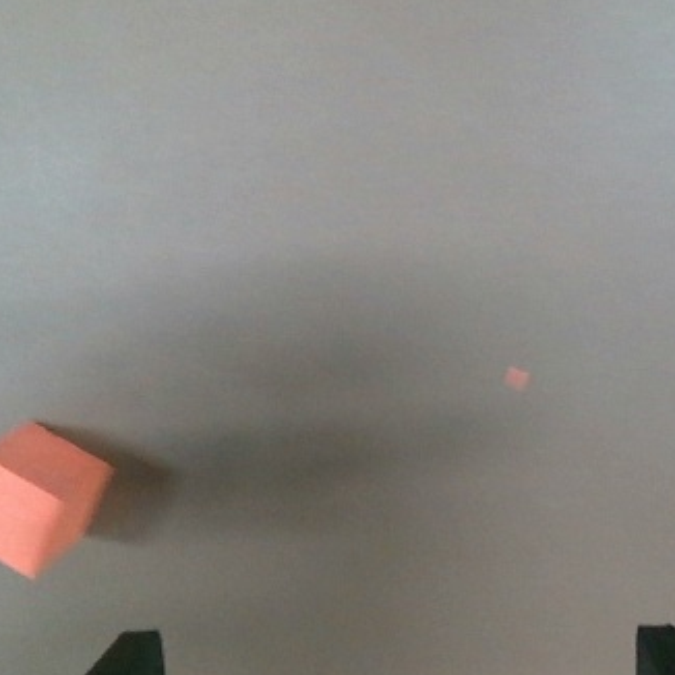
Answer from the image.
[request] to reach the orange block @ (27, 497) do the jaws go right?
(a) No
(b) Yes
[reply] a
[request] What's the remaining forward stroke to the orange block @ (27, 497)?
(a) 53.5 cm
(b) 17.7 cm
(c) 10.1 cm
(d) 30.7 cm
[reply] d
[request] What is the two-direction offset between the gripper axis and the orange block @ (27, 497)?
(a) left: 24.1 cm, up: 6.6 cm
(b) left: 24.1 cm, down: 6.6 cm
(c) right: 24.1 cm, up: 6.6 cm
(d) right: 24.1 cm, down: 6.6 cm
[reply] b
